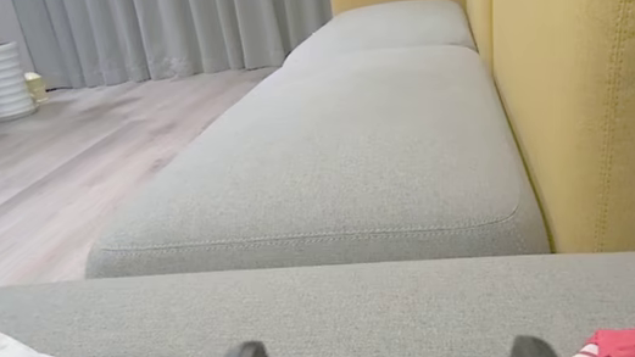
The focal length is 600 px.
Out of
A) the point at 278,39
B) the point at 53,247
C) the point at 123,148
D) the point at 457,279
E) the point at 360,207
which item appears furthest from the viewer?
the point at 278,39

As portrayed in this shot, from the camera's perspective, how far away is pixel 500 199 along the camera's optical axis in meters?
0.69

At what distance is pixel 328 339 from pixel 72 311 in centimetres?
23.7

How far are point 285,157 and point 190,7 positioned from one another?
3404 mm

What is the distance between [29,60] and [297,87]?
11.800 ft

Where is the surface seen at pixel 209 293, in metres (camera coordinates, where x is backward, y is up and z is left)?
(-0.493, -0.093, 0.089)

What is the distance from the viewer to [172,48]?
412.0cm

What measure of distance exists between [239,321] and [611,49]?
1.295 ft

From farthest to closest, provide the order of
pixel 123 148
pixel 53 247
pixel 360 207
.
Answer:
1. pixel 123 148
2. pixel 53 247
3. pixel 360 207

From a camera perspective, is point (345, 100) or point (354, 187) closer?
point (354, 187)

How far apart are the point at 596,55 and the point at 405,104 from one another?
479 mm

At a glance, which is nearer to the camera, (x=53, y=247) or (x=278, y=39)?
(x=53, y=247)

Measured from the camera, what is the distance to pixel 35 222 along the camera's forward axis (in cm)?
190.1

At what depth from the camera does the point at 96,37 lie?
4.19m

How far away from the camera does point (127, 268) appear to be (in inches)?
28.47

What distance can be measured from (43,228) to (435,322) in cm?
170.5

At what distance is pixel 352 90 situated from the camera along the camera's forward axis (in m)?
1.16

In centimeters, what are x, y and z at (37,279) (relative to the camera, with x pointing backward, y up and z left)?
(-151.3, -24.9, 68.1)

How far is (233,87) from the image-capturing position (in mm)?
3518

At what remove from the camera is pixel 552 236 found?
0.69 meters

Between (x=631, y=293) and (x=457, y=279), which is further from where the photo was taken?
(x=457, y=279)

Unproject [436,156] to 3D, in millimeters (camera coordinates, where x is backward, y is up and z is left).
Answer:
(-790, 28, -155)

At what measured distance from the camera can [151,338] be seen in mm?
431
